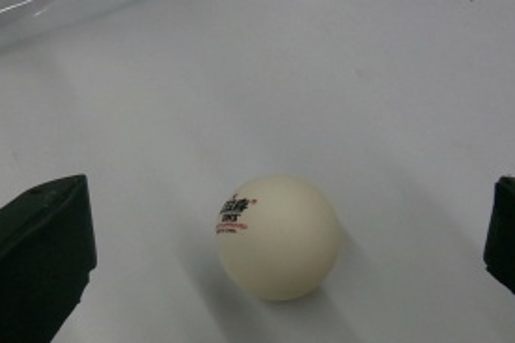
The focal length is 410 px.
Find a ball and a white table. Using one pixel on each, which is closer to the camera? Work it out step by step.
Ball: at (277, 237), depth ~ 11.3 cm
White table: at (422, 81), depth ~ 19.4 cm
Depths: 11.3 < 19.4
Closer: ball
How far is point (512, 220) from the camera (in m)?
0.082
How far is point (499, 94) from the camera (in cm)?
19.1
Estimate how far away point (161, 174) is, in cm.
16.3
